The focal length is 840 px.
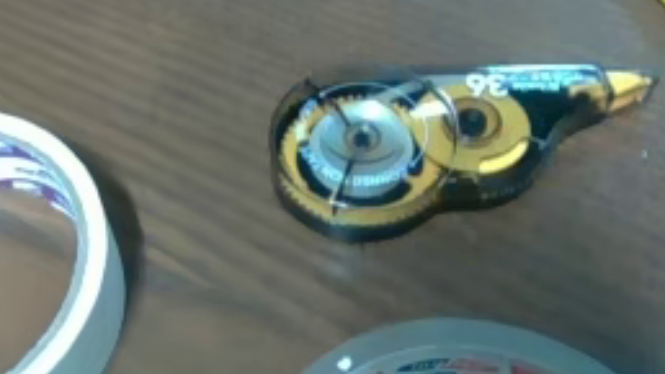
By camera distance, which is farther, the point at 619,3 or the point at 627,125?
the point at 619,3

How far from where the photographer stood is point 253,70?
24.9 centimetres

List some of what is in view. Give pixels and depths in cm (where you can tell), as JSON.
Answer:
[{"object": "clear tape roll", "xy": [483, 344]}, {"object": "correction tape dispenser", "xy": [431, 145], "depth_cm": 22.1}]

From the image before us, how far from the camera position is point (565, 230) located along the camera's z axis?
0.221m

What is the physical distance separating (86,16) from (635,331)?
17.8 centimetres

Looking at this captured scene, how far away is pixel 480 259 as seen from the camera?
21.5cm

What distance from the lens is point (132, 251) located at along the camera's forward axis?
21.3 cm

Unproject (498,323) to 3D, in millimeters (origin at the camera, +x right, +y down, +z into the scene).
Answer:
(37, 32, 206)

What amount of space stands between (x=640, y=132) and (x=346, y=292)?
8.9 centimetres

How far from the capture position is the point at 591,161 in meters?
0.233

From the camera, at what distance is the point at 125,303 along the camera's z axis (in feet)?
0.673

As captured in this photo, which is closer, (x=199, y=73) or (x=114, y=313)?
(x=114, y=313)

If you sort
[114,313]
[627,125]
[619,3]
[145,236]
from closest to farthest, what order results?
[114,313]
[145,236]
[627,125]
[619,3]

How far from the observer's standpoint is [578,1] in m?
0.266

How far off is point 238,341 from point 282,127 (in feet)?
0.200

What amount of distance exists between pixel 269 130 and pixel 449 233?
0.185ft

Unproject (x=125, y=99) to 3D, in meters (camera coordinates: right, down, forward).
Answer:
(-0.061, -0.026, 0.242)

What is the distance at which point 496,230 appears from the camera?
220 mm
